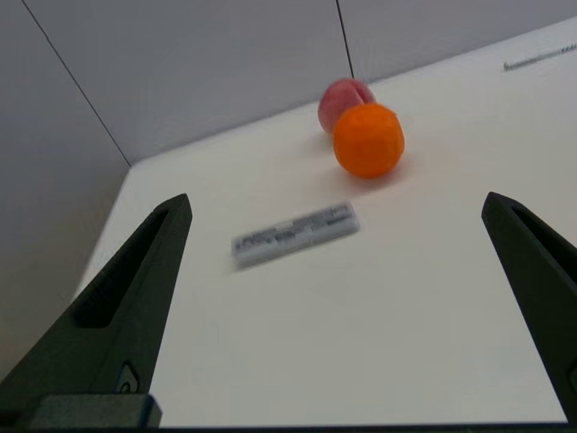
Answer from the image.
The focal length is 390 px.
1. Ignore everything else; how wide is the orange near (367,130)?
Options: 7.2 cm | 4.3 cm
7.2 cm
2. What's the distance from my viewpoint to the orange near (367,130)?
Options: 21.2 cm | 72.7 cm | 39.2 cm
39.2 cm
